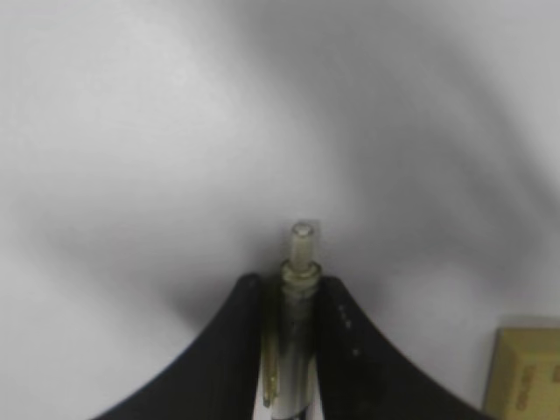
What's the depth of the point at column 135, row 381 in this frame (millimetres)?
130 millimetres.
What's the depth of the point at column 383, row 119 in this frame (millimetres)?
103 millimetres.
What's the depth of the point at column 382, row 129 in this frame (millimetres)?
104 millimetres.
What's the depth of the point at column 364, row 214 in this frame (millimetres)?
112 millimetres.
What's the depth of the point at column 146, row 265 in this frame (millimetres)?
117 millimetres.
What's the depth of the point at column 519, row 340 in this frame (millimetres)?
121 millimetres.
